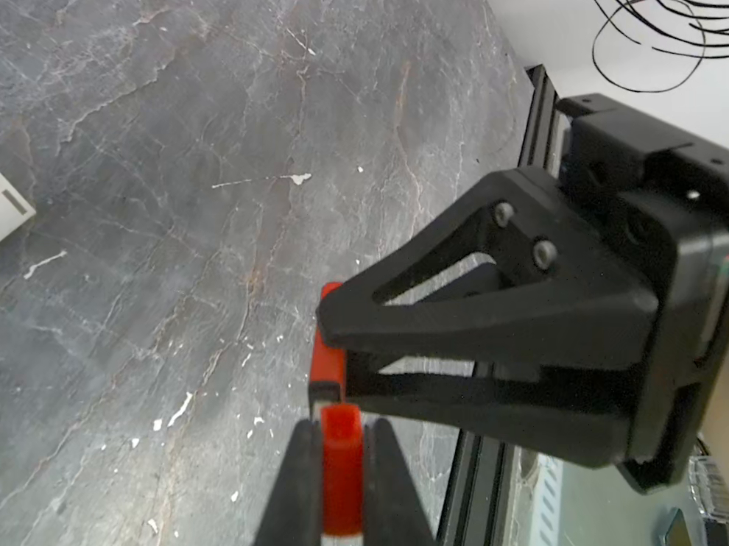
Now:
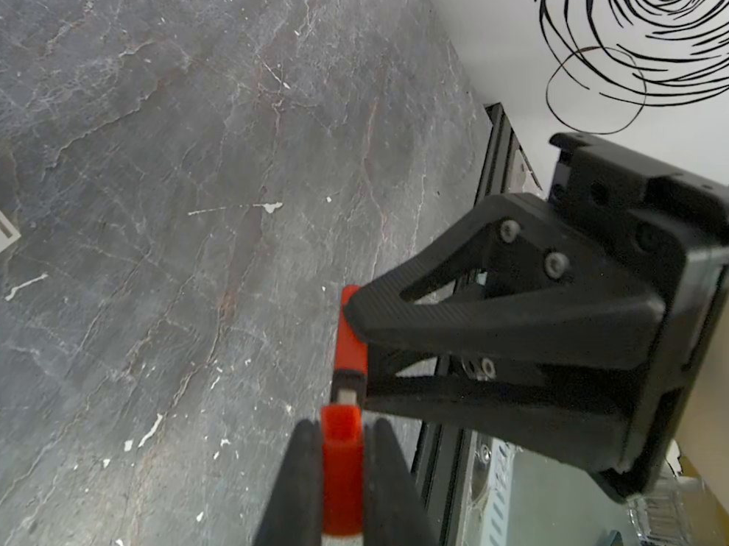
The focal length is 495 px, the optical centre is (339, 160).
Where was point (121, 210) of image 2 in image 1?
[142, 184]
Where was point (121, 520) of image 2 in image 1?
[153, 501]
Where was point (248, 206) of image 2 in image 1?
[275, 178]
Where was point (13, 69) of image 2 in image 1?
[22, 41]
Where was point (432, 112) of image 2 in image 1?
[469, 76]
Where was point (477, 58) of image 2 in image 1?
[516, 18]
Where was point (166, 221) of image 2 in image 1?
[189, 194]
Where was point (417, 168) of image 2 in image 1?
[455, 135]
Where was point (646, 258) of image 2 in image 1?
moved
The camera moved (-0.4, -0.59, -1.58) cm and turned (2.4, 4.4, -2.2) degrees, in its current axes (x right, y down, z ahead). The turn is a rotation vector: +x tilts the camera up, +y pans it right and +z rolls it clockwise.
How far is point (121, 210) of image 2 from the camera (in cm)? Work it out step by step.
Same point in image 1: (142, 184)
Lens distortion: small
Corrected for the turn = (142, 184) rotated by (-2.4, -4.4, 2.2) degrees = (95, 197)
Shift in x = 95 - 121 = -26 px
Pixels from centre = 95 - 339 = -244 px
Depth = (focal length * move right - pixels from centre * move ahead) / shift = (495 * (-0.4) - (-244) * (-1.58)) / (-26) = (-198 - 385.52) / (-26) = -583.52 / (-26) = 22.4 cm
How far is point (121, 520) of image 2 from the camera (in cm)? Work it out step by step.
Same point in image 1: (153, 501)
Lens distortion: small, but non-square pixels can throw off triangulation
Estimated depth: about 18.4 cm
